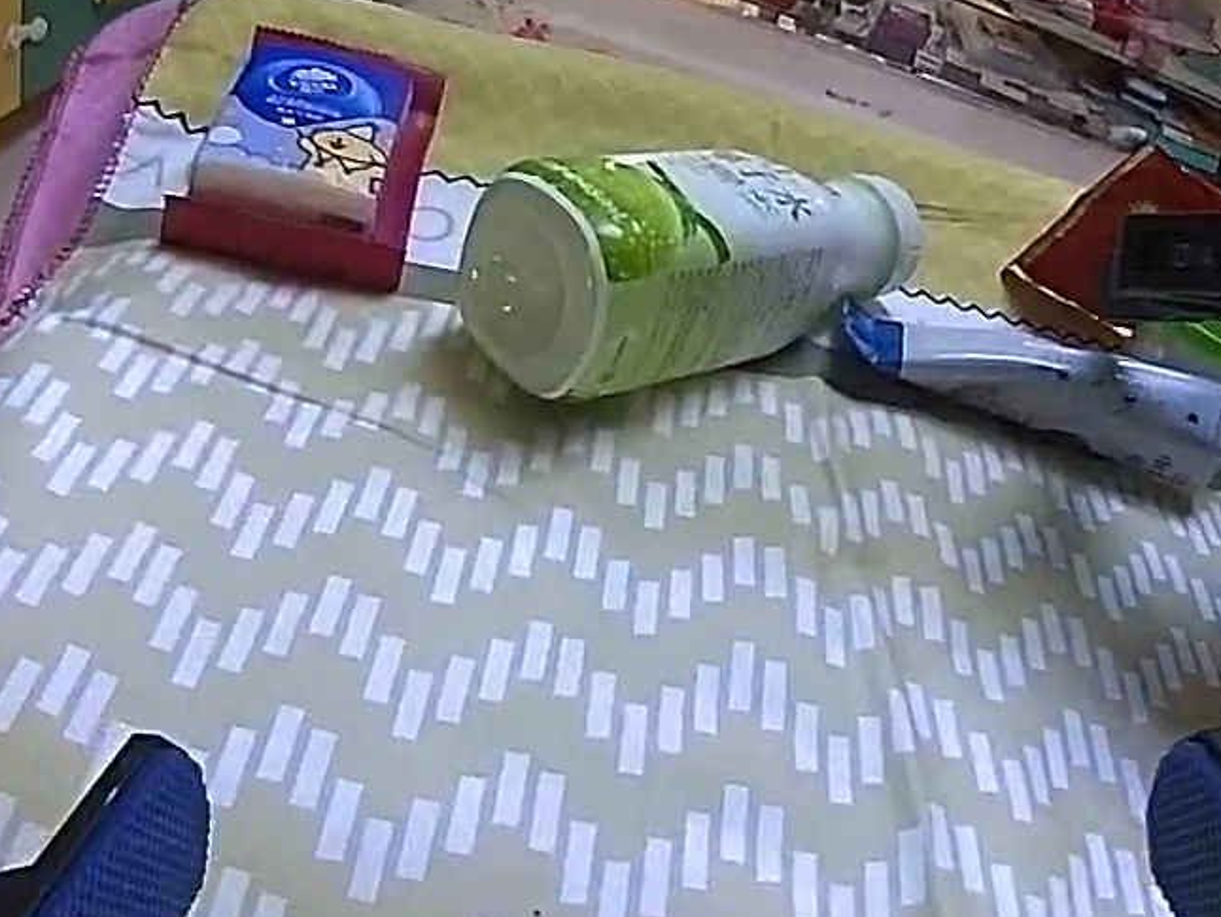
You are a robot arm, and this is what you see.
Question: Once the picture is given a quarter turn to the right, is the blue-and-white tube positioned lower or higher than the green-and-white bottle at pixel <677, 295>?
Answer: lower

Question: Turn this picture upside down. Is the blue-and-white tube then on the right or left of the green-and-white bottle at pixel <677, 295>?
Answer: left

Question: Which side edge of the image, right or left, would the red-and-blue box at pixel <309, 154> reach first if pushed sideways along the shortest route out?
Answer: left

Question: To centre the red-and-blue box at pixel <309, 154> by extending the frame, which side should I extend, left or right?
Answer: left

